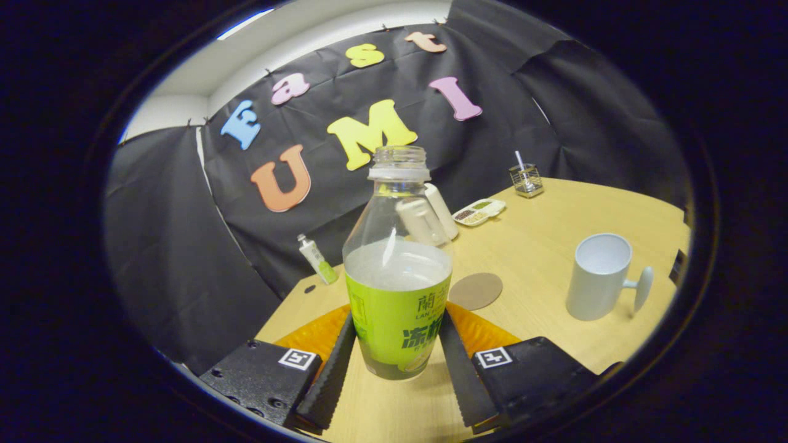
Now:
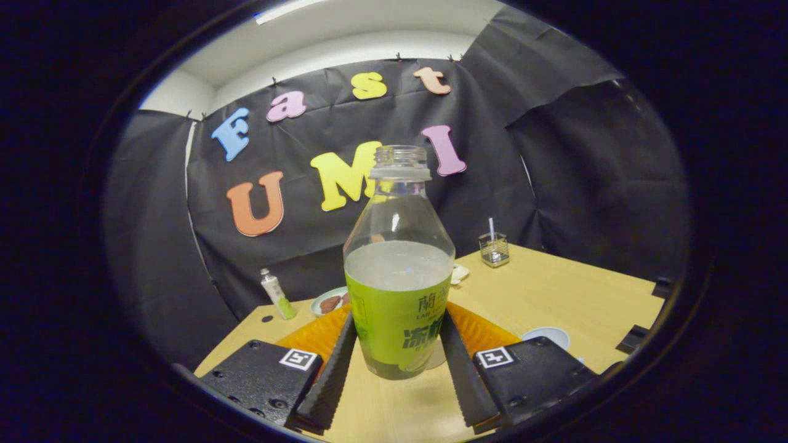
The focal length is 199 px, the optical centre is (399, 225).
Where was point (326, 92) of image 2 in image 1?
[325, 68]
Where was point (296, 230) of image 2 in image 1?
[326, 195]
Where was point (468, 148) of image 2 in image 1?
[479, 94]
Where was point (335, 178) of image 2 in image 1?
[355, 138]
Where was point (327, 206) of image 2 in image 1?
[352, 165]
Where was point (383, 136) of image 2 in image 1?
[393, 94]
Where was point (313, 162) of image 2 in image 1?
[329, 129]
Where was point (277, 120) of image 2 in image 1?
[283, 102]
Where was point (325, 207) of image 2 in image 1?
[350, 166]
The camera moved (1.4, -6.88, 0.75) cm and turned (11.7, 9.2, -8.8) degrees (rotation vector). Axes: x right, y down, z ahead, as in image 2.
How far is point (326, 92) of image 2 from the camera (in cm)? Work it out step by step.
Match in image 1: (325, 68)
Lens distortion: too large to triangulate
Estimated depth ≈ 74.0 cm
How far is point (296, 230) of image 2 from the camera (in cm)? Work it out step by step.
Match in image 1: (326, 195)
Lens distortion: too large to triangulate
Estimated depth ≈ 74.0 cm
